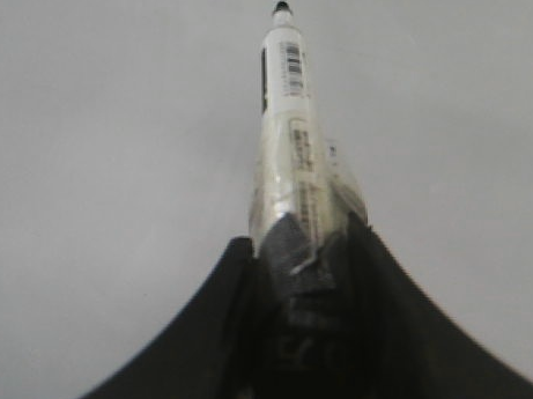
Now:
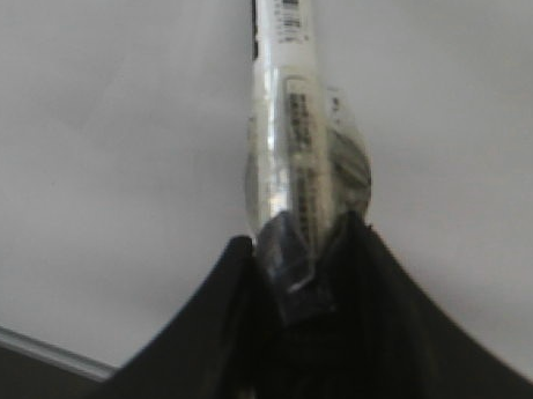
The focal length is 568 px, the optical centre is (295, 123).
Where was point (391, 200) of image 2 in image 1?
hidden
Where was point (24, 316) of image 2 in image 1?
out of view
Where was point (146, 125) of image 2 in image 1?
[228, 237]
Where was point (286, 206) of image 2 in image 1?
moved
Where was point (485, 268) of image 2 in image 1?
hidden
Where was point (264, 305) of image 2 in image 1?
on the gripper
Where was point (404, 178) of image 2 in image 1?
[416, 277]
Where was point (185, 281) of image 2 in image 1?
hidden
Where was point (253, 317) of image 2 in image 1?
on the gripper
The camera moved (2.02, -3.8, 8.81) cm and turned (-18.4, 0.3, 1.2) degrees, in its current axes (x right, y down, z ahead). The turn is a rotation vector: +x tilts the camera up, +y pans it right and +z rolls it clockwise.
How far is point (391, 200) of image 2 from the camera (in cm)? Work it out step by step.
In image 1: hidden, so can't triangulate
Depth: about 20.9 cm
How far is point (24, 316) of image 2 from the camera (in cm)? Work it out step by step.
In image 1: out of view, so can't triangulate
Depth: about 32.1 cm
